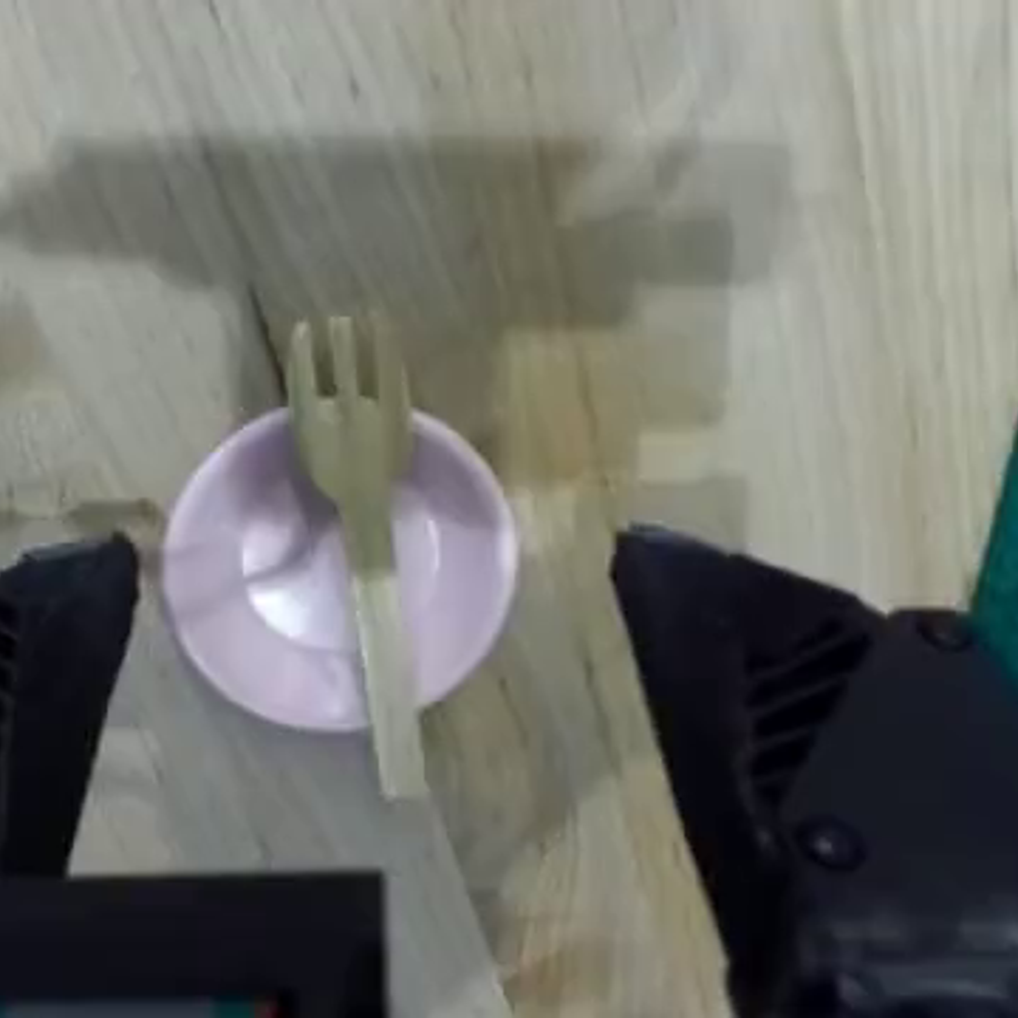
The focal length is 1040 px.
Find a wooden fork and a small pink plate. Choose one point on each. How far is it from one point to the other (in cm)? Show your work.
Wooden fork: at (352, 411), depth ≈ 21.5 cm
Small pink plate: at (253, 550), depth ≈ 23.3 cm
Offset in the image plane ≈ 3.7 cm
Depth offset = 23.3 - 21.5 = 1.8 cm
Distance = √(offset in the image plane² + depth offset²) = √(3.7² + 1.8²) = 4.1 cm
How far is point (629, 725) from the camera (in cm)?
26.6
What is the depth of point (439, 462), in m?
0.23
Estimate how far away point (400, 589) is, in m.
0.24
